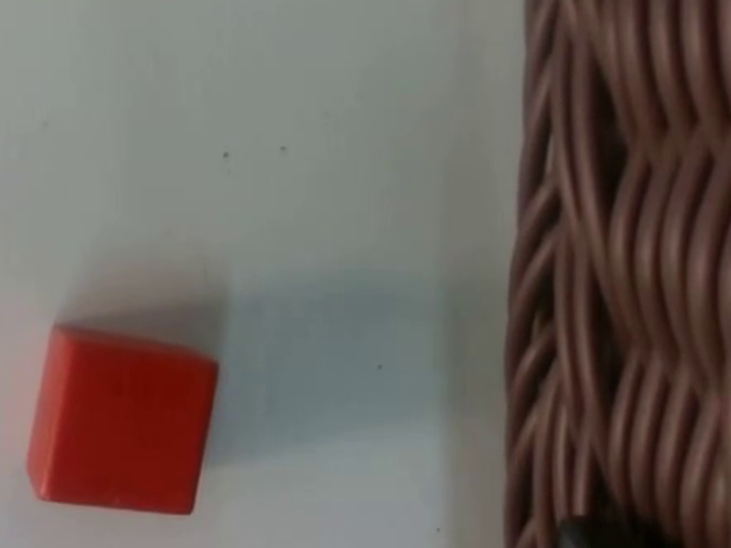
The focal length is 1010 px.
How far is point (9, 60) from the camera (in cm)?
19.7
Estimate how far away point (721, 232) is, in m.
0.123
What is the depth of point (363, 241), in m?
0.225
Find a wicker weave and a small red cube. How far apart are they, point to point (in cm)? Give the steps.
Wicker weave: pixel (661, 226), depth ≈ 13.6 cm
Small red cube: pixel (124, 420), depth ≈ 18.7 cm
Difference across the image ≈ 8.5 cm
Depth difference = 18.7 - 13.6 = 5.1 cm
Total distance = √(difference across the image² + depth difference²) = √(8.5² + 5.1²) = 9.9 cm
